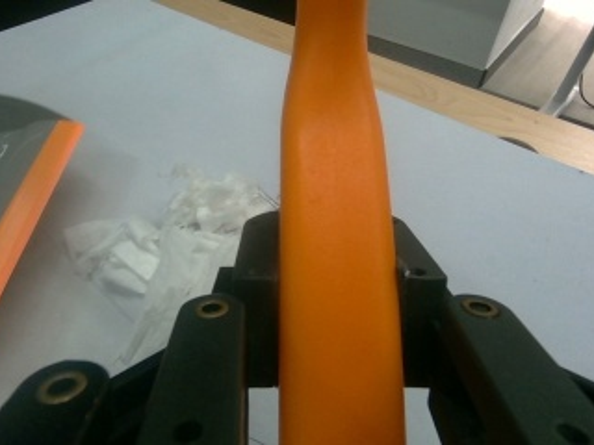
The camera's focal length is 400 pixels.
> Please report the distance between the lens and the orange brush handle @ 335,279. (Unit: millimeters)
approximately 77 millimeters
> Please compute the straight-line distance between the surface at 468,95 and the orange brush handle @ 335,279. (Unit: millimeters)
approximately 409 millimeters
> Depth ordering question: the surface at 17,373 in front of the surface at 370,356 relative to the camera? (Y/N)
N
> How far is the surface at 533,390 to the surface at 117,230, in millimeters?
approximately 238 millimeters
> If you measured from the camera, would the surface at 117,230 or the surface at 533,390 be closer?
the surface at 533,390
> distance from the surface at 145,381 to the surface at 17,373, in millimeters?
approximately 188 millimeters
